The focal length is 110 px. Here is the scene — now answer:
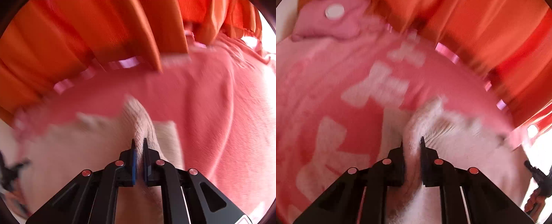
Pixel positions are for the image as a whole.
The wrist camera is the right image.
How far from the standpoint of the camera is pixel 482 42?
26.6 cm

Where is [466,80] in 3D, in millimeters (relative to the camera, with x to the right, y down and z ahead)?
(161, -97, 322)

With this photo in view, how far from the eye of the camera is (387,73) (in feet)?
0.68

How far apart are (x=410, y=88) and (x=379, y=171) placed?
0.17 metres

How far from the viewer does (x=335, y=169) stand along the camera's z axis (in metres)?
0.10

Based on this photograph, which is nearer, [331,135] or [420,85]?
[331,135]

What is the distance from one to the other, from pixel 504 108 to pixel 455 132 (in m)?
0.40

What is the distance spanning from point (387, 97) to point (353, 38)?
189mm

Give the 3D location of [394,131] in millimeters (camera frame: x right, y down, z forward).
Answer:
(-25, 26, 149)

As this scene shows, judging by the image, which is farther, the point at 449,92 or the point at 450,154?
the point at 449,92

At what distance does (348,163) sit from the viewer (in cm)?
10.9

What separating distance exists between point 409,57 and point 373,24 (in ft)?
0.54

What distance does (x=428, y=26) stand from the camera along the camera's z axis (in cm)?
27.8

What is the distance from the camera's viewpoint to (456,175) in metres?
0.06

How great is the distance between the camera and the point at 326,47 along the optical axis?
16.4 cm

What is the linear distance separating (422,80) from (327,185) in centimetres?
24.4

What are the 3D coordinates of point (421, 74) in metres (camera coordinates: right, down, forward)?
(0.016, -0.084, 0.245)

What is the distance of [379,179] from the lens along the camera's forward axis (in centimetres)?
6.1

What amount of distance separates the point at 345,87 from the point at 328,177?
0.431 feet

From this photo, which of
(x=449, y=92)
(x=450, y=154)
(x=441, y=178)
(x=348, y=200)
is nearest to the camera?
(x=348, y=200)

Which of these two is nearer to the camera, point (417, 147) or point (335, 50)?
point (417, 147)

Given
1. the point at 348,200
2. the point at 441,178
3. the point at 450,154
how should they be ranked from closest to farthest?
the point at 348,200
the point at 441,178
the point at 450,154

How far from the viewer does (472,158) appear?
184mm
